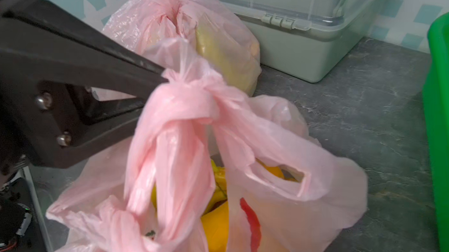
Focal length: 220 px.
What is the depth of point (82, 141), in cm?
11.4
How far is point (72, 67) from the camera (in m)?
0.086
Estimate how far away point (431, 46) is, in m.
0.289
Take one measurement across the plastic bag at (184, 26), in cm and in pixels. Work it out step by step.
Actual size ≈ 23.3 cm
Endpoints: (123, 4), (259, 54)
Size in pixels = sqrt((259 - 123)^2 + (54 - 4)^2) = 145 px
